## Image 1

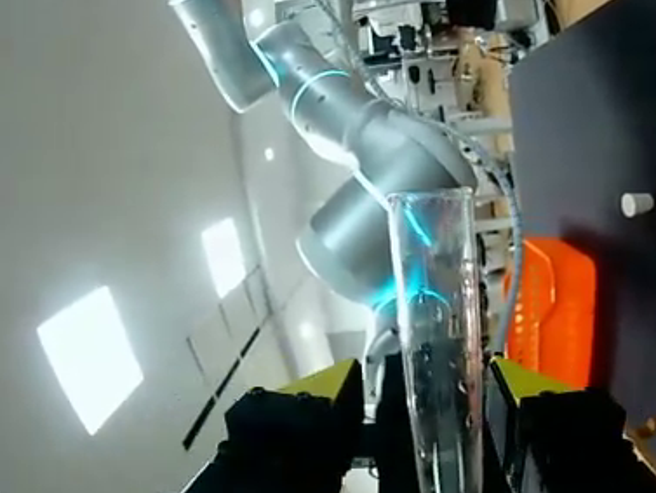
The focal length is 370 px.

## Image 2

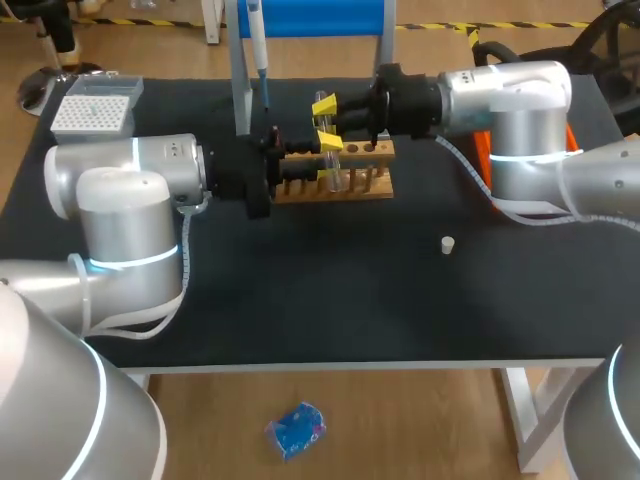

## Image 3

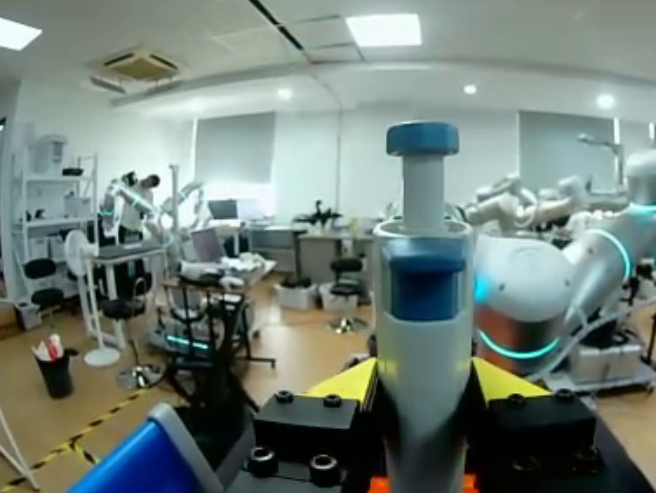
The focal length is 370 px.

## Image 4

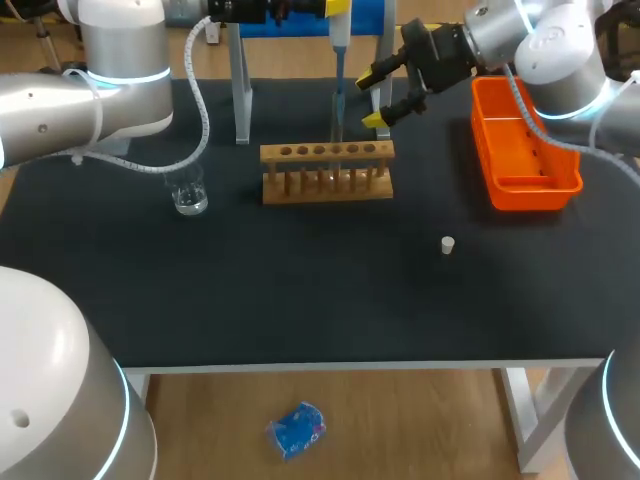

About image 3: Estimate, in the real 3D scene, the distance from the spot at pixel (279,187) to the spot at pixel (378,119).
1.85 m
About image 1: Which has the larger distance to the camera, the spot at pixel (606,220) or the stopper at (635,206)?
The spot at pixel (606,220)
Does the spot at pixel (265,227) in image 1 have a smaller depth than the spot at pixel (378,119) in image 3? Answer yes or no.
Yes
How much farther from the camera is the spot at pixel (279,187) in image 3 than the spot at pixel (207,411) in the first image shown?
3.21 m
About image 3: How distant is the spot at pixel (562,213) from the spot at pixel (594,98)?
3.42 m
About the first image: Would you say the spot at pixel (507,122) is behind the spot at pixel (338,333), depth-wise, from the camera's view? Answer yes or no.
No
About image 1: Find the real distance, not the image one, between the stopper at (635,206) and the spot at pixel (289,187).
5.17 m
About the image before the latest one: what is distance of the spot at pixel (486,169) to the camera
4.82 m
